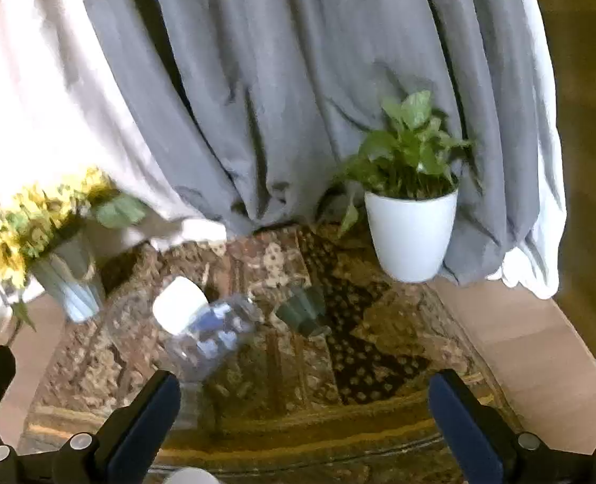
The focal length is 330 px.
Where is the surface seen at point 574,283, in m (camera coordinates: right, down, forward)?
(0.406, 0.047, 0.350)

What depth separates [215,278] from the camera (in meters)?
0.576

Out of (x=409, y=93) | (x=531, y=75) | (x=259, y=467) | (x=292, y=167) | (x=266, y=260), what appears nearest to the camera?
(x=259, y=467)

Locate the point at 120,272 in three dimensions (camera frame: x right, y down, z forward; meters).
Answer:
(-0.382, 0.056, 0.625)

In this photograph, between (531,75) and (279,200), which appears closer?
(531,75)

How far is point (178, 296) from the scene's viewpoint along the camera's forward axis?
447 millimetres

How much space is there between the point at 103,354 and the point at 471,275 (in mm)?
596

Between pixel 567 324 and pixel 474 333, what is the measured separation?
0.537ft

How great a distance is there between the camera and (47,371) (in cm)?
40.9

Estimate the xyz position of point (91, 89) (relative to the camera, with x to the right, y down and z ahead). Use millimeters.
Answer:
(-376, -293, 466)

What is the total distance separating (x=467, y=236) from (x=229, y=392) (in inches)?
16.00

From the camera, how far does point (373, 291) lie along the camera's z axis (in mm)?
479

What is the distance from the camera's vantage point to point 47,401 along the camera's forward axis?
35.2cm

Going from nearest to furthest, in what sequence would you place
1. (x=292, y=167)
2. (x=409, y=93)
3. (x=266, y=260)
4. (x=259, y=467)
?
(x=259, y=467), (x=409, y=93), (x=292, y=167), (x=266, y=260)

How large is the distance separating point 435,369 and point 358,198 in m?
0.342

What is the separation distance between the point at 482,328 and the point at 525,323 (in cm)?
7.2

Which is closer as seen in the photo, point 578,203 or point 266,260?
point 578,203

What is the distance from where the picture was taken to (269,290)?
0.523 metres

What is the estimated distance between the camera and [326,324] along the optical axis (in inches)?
15.95

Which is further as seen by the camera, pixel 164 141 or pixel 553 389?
pixel 164 141

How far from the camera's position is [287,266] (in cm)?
57.4

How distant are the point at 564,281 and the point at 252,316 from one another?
467 mm

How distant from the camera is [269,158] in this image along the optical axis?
499mm
